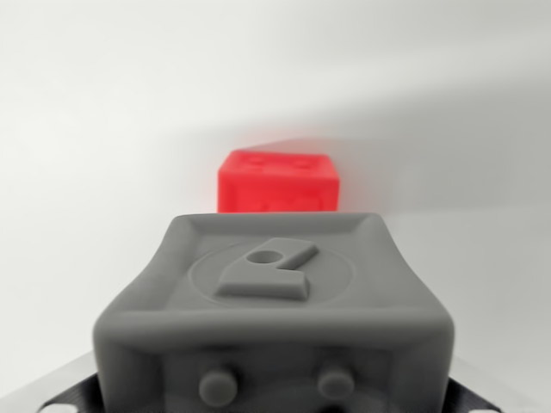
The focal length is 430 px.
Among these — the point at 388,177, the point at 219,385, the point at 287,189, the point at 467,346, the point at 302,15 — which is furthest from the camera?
the point at 467,346

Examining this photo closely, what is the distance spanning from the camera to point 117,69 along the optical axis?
229mm

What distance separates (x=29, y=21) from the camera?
0.730 feet

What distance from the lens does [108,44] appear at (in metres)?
0.225

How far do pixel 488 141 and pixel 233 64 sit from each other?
0.143 metres

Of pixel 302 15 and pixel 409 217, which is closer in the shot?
pixel 302 15

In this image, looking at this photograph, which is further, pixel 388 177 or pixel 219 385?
pixel 388 177

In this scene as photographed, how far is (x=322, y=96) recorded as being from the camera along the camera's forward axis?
23.2 centimetres

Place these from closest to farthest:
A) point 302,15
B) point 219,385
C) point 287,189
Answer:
1. point 219,385
2. point 287,189
3. point 302,15

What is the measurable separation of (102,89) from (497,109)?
8.22 inches

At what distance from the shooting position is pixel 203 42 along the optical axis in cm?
22.5

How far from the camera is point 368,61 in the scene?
227 mm

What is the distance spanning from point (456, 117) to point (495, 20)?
50 millimetres

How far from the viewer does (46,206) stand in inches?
9.81

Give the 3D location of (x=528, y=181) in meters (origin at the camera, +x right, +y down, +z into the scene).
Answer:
(0.137, -0.014, 0.243)

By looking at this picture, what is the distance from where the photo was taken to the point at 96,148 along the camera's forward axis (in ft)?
0.788

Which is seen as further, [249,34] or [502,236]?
[502,236]

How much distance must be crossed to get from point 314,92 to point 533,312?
187mm

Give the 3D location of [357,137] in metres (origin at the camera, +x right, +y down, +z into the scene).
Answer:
(0.042, -0.039, 0.237)

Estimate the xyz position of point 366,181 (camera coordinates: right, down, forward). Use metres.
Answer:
(0.048, -0.015, 0.244)

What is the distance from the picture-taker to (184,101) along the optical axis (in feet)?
0.764

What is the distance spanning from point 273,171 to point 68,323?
0.558 ft
